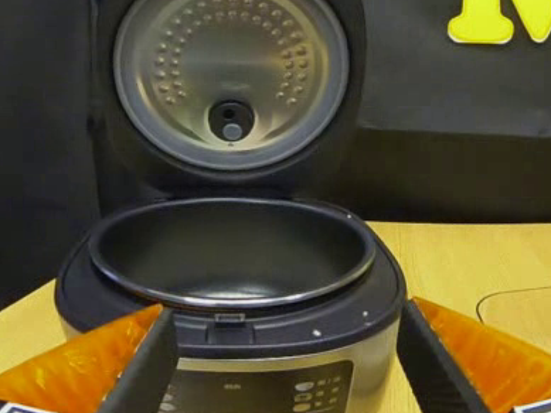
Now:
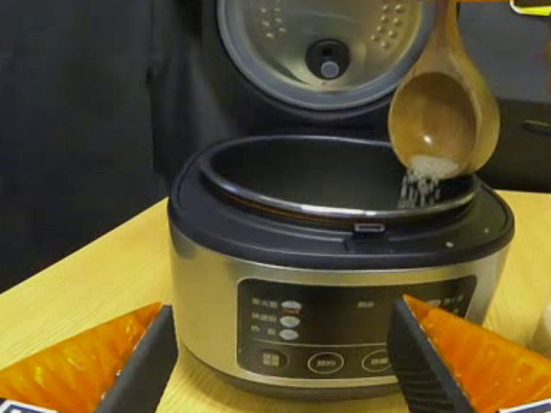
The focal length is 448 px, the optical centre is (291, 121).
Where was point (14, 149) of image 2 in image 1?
out of view
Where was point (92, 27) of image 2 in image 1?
[32, 72]
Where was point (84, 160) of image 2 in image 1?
[31, 205]
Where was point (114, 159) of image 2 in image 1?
[61, 202]
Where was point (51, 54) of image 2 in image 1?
out of view
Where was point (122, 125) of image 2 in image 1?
[67, 168]
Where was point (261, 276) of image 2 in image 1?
hidden
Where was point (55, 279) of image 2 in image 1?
out of view
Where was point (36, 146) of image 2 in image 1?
out of view
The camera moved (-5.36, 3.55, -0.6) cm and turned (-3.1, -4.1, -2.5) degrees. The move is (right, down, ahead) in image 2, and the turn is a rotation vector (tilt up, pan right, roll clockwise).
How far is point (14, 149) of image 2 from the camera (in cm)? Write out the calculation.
In image 1: out of view, so can't triangulate
Depth by eye: about 71.7 cm
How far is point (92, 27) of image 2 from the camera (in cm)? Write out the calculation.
In image 1: (32, 72)
Lens distortion: too large to triangulate
Depth by eye: about 79.5 cm
